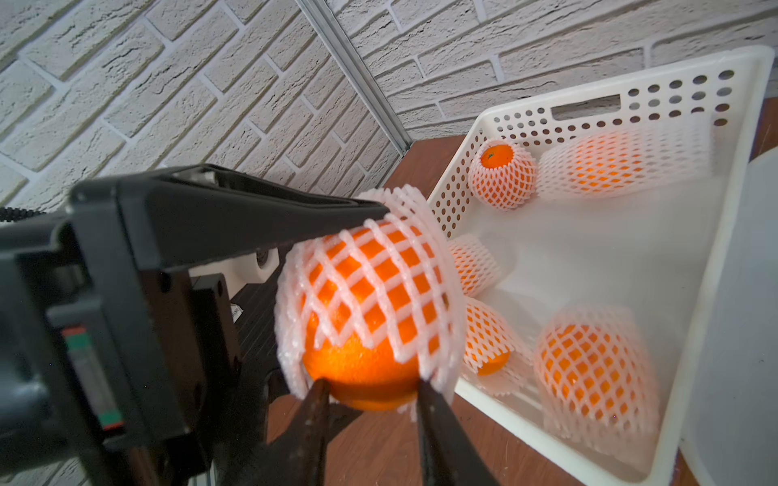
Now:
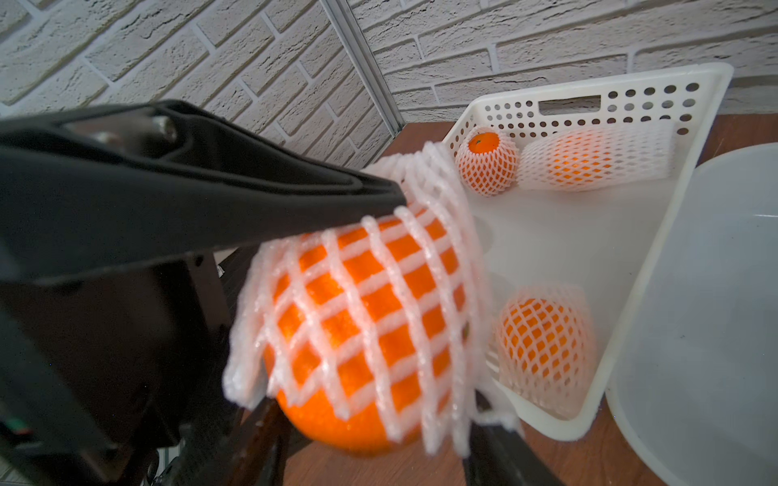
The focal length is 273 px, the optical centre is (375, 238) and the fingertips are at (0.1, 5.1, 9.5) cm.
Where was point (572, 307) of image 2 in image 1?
[621, 334]
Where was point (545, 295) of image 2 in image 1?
[585, 321]
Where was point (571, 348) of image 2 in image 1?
[626, 384]
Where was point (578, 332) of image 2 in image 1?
[631, 364]
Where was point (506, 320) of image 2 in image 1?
[544, 352]
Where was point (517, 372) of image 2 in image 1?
[564, 414]
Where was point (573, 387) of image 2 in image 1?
[636, 432]
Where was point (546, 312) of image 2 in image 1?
[590, 342]
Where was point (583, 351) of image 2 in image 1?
[641, 387]
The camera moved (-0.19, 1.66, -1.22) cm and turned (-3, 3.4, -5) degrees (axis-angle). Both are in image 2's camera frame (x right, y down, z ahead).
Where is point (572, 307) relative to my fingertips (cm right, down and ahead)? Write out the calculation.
Same point in image 1: (621, 334)
Lens distortion: small
Corrected for the turn = (621, 334) rotated by (3, -3.4, 5) degrees = (581, 333)
Disparity in y = 333 - 307 = 26 px
Pixels from centre = 333 - 238 = 95 px
Depth = (focal length * move down - pixels from centre * move ahead) / disparity = (273 * 1.66 - 95 * (-1.22)) / 26 = (453.18 - (-115.9)) / 26 = 569.08 / 26 = 21.9 cm
Right of the camera ~ 15.9 cm
Down from the camera ~ 5.2 cm
Offset = (right, down, depth) - fingertips = (15.9, 5.2, 21.9) - (0.1, 5.1, 9.5) = (15.8, 0.1, 12.4) cm
Would closing now pinch that exact spot? no
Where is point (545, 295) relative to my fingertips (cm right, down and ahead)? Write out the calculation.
Same point in image 1: (585, 321)
Lens distortion: small
Corrected for the turn = (585, 321) rotated by (3, -3.4, 5) degrees = (551, 319)
Disparity in y = 319 - 295 = 24 px
Pixels from centre = 319 - 238 = 81 px
Depth = (focal length * move down - pixels from centre * move ahead) / disparity = (273 * 1.66 - 81 * (-1.22)) / 24 = (453.18 - (-98.82)) / 24 = 552 / 24 = 23.0 cm
Right of the camera ~ 14.3 cm
Down from the camera ~ 4.5 cm
Offset = (right, down, depth) - fingertips = (14.3, 4.5, 23.0) - (0.1, 5.1, 9.5) = (14.2, -0.6, 13.5) cm
Would closing now pinch that exact spot? no
